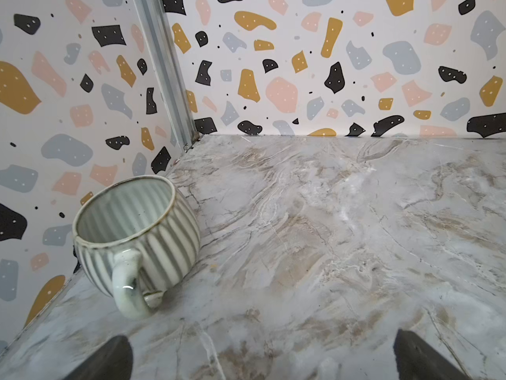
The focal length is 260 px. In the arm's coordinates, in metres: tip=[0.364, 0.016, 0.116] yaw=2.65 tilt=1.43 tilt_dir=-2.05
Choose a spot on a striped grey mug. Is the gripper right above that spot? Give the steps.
Striped grey mug: pixel (143, 259)
Spot straight below the gripper: below the picture
Error right in the picture ≈ -0.095 m
Error up in the picture ≈ 0.093 m
Picture right, in the arm's axes = (cos(yaw), sin(yaw)) = (cos(2.65), sin(2.65)) = (-0.882, 0.472)
Picture up, in the arm's axes = (-sin(yaw), cos(yaw)) = (-0.472, -0.882)
Move = error right × picture right + error up × picture up = -0.095 × (-0.882, 0.472) + 0.093 × (-0.472, -0.882) = (0.040, -0.127) m
Goal = tip + move = (0.364, 0.016) + (0.040, -0.127) = (0.404, -0.111) m
Distance to move = √(0.040² + (-0.127)²) = 0.133 m
Lined up (within 0.02 m)? 0.133 ≥ 0.02, so no
